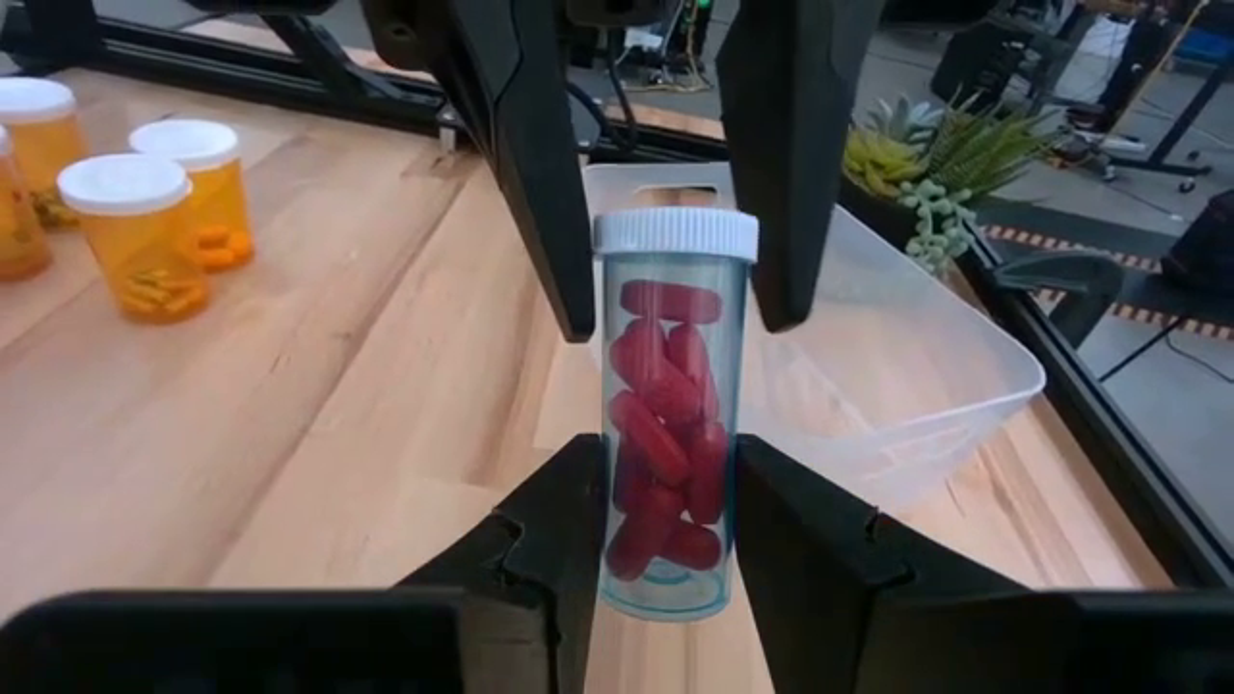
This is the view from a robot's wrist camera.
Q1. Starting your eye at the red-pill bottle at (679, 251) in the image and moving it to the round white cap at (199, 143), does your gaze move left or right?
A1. left

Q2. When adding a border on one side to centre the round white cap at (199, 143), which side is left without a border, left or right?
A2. right

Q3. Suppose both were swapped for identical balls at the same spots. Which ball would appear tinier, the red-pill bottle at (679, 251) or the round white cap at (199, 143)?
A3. the round white cap

